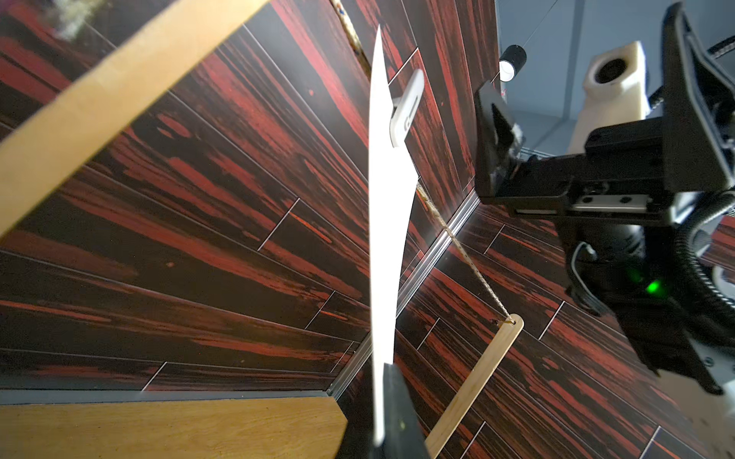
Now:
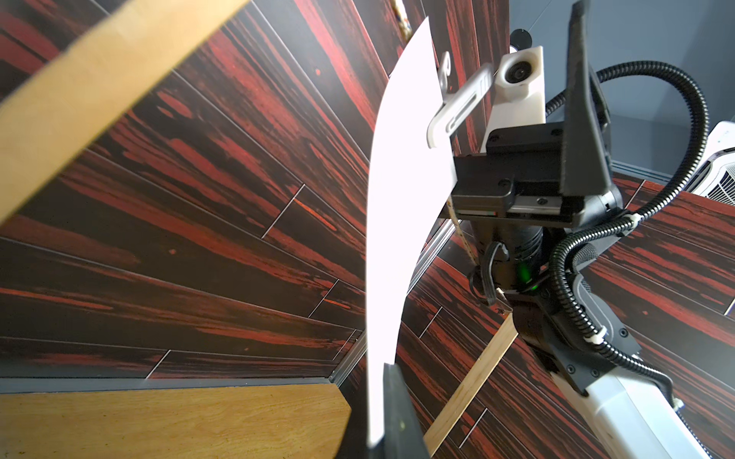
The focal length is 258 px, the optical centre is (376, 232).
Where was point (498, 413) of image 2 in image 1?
[497, 427]
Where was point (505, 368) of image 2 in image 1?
[502, 379]
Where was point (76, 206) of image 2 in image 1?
[78, 222]
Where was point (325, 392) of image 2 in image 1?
[322, 405]
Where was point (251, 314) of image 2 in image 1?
[247, 326]
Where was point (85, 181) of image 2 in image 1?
[87, 198]
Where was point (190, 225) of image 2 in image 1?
[188, 239]
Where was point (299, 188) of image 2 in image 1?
[294, 202]
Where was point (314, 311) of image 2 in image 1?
[310, 323]
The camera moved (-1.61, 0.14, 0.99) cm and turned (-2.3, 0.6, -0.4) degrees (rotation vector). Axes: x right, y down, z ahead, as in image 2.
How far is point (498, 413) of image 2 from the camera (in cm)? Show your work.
Match in image 1: (497, 427)
Lens distortion: small, but non-square pixels can throw off triangulation
Estimated depth ≈ 59.3 cm
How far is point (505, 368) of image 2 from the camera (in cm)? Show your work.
Match in image 1: (502, 379)
Lens distortion: small, but non-square pixels can throw off triangulation
Estimated depth ≈ 62.0 cm
